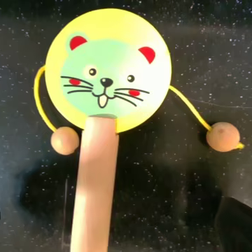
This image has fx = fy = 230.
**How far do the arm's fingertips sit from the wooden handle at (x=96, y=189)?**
About 20 mm.

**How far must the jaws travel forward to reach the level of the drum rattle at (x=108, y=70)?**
About 7 mm.

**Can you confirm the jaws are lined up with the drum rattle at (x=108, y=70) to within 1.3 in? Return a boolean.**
False

